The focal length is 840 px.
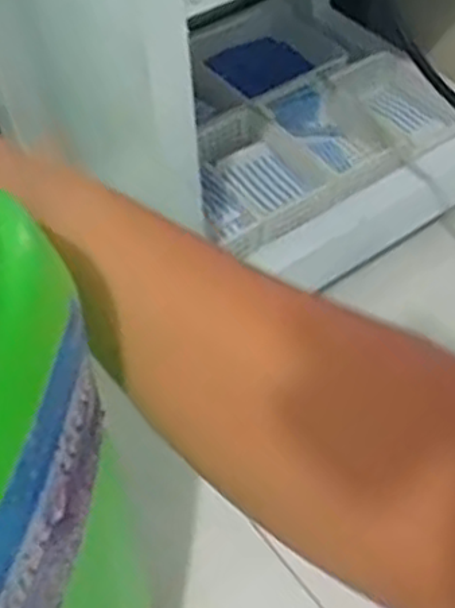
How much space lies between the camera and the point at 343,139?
2.360ft

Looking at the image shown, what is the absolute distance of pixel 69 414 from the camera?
0.259 m

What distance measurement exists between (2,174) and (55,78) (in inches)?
11.02

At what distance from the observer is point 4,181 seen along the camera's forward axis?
1.027 feet

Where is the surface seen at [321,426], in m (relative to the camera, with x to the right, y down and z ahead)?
(0.034, 0.043, 0.307)

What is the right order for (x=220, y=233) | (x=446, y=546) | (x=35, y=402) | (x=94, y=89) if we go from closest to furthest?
(x=35, y=402), (x=446, y=546), (x=94, y=89), (x=220, y=233)

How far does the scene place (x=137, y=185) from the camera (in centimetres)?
51.7

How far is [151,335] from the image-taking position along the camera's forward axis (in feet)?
1.050

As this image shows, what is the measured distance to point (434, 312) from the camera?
2.280 ft

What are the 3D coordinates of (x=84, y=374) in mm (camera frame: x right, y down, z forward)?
(-46, 22, 275)

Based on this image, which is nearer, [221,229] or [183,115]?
[183,115]

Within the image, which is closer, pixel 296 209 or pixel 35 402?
pixel 35 402

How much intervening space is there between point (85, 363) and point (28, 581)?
6.8 cm

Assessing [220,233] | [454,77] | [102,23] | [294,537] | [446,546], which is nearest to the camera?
[446,546]

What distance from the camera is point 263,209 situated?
2.261 ft

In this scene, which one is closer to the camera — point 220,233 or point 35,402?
point 35,402

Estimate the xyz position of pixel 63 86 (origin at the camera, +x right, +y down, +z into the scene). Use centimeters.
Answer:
(-11.1, -14.7, 56.4)

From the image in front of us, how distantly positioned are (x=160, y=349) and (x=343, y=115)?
455 mm

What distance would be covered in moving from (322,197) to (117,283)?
39.5 cm

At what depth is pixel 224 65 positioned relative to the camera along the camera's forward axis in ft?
2.760

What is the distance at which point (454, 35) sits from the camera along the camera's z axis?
0.716 meters

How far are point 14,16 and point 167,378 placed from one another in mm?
361

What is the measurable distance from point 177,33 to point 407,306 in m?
0.364
